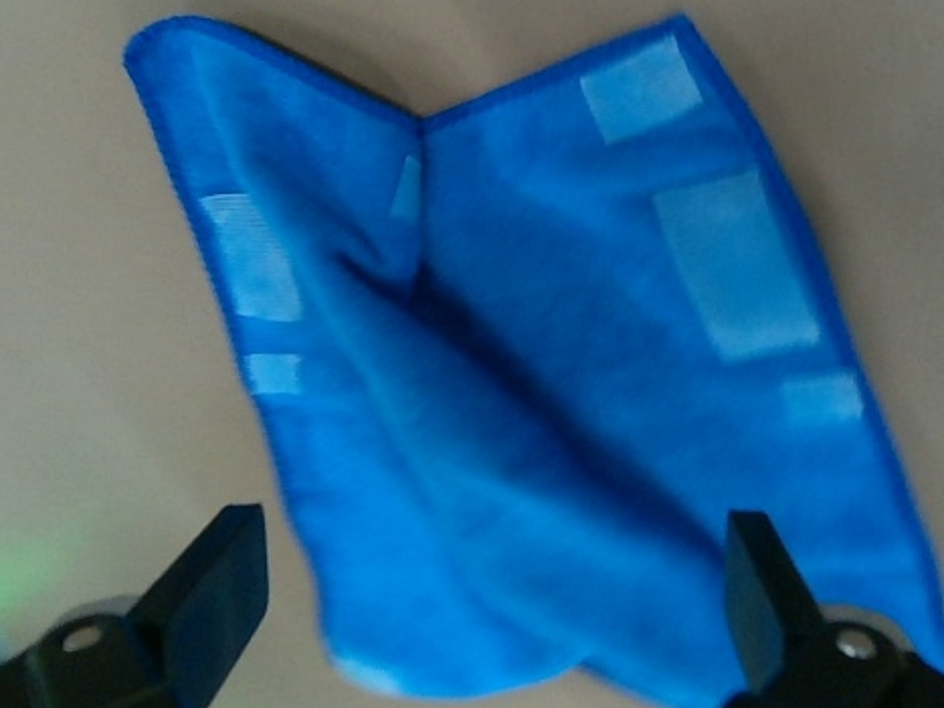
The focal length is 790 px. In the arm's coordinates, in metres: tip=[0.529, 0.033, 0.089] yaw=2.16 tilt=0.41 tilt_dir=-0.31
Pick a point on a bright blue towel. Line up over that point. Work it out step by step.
Bright blue towel: pixel (534, 318)
Spot straight below the gripper: (610, 334)
Gap right in the picture ≈ -0.025 m
Gap up in the picture ≈ 0.002 m
Picture right, in the arm's axes = (cos(yaw), sin(yaw)) = (cos(2.16), sin(2.16)) = (-0.556, 0.831)
Picture up, in the arm's axes = (-sin(yaw), cos(yaw)) = (-0.831, -0.556)
Move = gap right × picture right + gap up × picture up = -0.025 × (-0.556, 0.831) + 0.002 × (-0.831, -0.556) = (0.012, -0.022) m
New position = tip + move = (0.529, 0.033) + (0.012, -0.022) = (0.541, 0.011) m
Length of the move = √(0.012² + (-0.022)²) = 0.025 m
Already lined up (within 0.02 m)? 0.025 ≥ 0.02, so no
